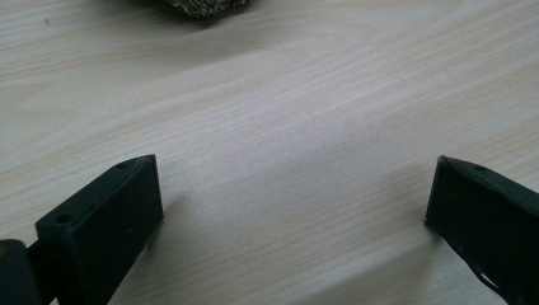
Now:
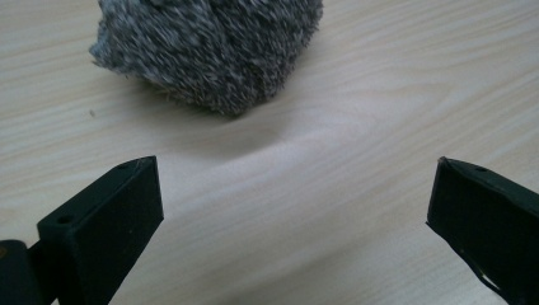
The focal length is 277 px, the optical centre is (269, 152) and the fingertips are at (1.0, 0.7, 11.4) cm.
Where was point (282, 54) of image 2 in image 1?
out of view
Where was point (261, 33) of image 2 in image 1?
out of view
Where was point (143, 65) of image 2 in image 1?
out of view
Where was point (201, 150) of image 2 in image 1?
[164, 57]
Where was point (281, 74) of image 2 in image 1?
out of view
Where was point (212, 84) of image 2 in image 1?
out of view
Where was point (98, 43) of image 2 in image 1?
out of view
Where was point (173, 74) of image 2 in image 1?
out of view
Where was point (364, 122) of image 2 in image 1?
[355, 32]
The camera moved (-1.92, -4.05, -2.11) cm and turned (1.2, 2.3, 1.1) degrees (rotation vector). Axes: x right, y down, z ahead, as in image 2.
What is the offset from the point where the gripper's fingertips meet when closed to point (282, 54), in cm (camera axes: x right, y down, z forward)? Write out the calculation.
Match in image 1: out of view, so can't triangulate
Depth by eye ≈ 13.4 cm
Right of the camera = (x − centre x) × depth ÷ focal length = (282 − 269) × 13.4 ÷ 277 = 0.6 cm
Down from the camera = (y − centre y) × depth ÷ focal length = (54 − 152) × 13.4 ÷ 277 = -4.7 cm
From the fingertips = (right, down, depth) − fingertips = (0.6, -4.7, 13.4) − (1.0, 0.7, 11.4) = (-0.4, -5.4, 2.0) cm
Is that point where the fingertips would close? no
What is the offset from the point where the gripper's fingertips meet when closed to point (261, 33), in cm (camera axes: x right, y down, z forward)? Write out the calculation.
Match in image 1: out of view, so can't triangulate
Depth by eye ≈ 12.0 cm
Right of the camera = (x − centre x) × depth ÷ focal length = (261 − 269) × 12.0 ÷ 277 = -0.3 cm
Down from the camera = (y − centre y) × depth ÷ focal length = (33 − 152) × 12.0 ÷ 277 = -5.2 cm
From the fingertips = (right, down, depth) − fingertips = (-0.3, -5.2, 12.0) − (1.0, 0.7, 11.4) = (-1.3, -5.9, 0.6) cm
Is that point where the fingertips would close? no
